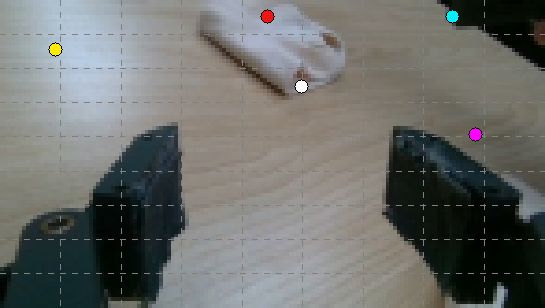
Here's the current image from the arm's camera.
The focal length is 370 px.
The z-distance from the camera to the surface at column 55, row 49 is 18.5 cm.
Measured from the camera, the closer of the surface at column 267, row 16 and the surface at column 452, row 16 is the surface at column 452, row 16.
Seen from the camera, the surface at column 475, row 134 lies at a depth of 29.4 cm.
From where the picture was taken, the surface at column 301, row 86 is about 24.6 cm away.
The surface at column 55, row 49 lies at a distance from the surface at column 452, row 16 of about 22.5 cm.
